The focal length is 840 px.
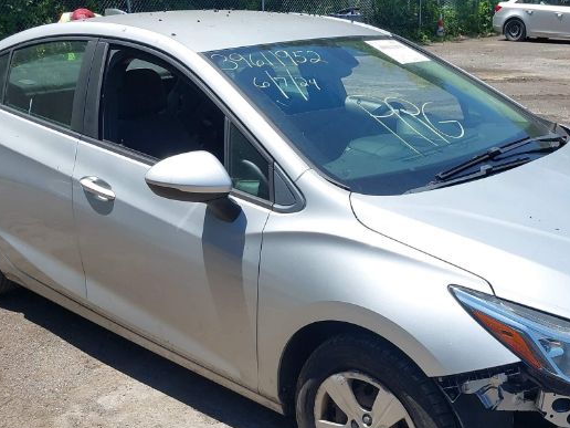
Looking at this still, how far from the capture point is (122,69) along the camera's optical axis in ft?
13.0

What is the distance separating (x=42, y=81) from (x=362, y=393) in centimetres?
247

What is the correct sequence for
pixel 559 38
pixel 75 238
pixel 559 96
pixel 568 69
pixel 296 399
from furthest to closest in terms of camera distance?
pixel 559 38 → pixel 568 69 → pixel 559 96 → pixel 75 238 → pixel 296 399

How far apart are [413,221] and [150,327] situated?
1.46 meters

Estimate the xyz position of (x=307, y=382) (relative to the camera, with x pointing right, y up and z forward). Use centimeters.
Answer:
(8, -62, 311)

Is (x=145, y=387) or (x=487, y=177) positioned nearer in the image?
(x=487, y=177)

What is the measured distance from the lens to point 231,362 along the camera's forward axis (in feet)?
11.3

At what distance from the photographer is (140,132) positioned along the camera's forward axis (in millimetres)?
3860

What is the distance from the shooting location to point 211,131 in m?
3.56

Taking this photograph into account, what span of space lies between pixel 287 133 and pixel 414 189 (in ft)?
1.77

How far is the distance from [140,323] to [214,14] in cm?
161

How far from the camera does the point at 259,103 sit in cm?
338

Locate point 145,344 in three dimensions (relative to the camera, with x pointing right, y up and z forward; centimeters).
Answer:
(-64, -60, 392)

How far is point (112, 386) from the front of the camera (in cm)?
420

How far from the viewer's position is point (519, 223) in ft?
9.54

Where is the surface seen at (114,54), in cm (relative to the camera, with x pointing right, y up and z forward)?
(-77, 72, 396)

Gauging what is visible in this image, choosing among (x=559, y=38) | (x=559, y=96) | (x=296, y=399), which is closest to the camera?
(x=296, y=399)

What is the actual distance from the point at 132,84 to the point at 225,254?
111 centimetres

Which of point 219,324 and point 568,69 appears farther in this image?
point 568,69

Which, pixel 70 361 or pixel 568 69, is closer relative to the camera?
pixel 70 361

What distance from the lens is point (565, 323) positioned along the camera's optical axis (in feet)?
8.29

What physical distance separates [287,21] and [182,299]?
152 cm

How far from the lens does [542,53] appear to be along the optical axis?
19922 millimetres
